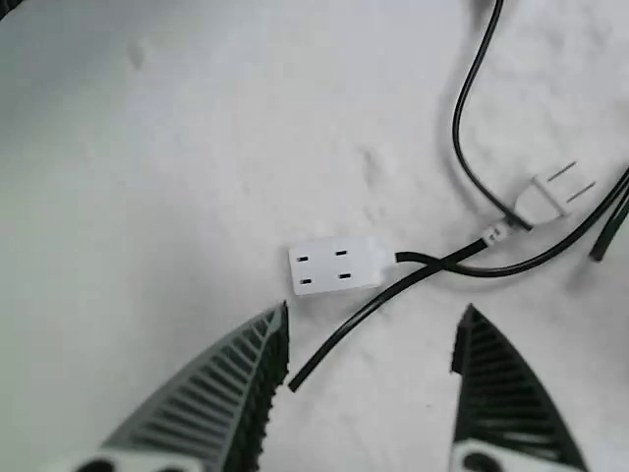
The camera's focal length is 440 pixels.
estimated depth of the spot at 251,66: 27.9 centimeters.
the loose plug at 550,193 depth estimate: 21.0 centimeters.
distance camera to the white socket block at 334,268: 22.8 centimeters.
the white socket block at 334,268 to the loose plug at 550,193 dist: 10.9 centimeters.
